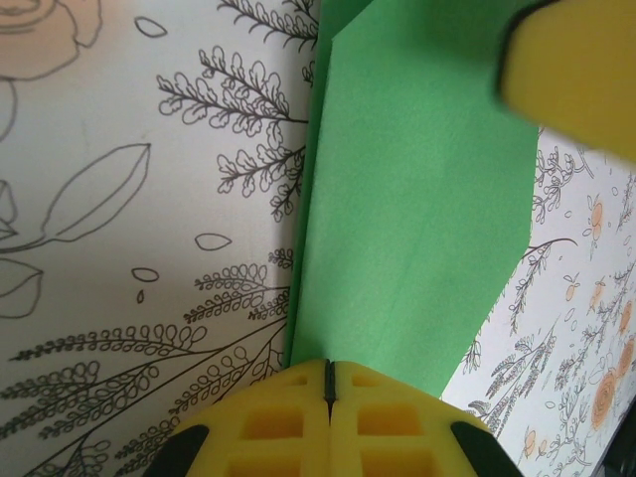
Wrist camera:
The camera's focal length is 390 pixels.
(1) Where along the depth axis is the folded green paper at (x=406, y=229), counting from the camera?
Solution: Depth: 0.097 m.
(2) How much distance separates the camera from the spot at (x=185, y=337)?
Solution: About 0.073 m.
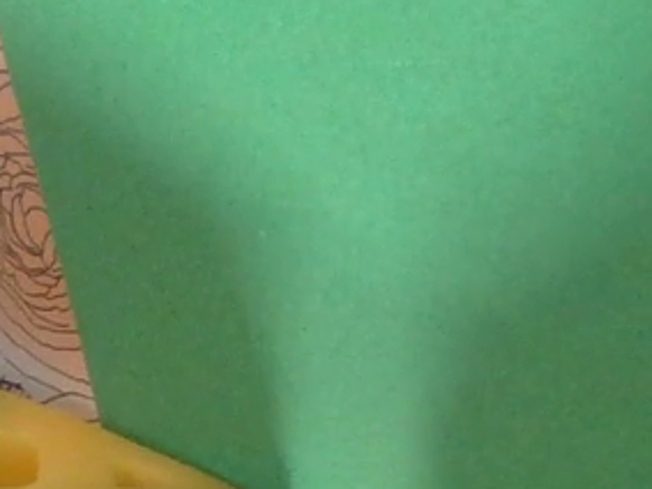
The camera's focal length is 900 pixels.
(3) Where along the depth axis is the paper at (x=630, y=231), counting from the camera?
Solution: Depth: 0.063 m.
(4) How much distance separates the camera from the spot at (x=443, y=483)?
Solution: About 0.081 m.
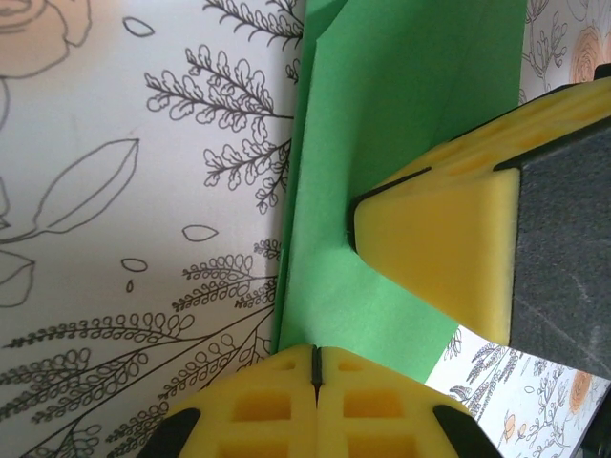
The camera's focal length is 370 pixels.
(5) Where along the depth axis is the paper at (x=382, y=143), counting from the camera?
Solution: Depth: 0.098 m.
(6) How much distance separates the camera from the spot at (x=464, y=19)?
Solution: About 0.111 m.
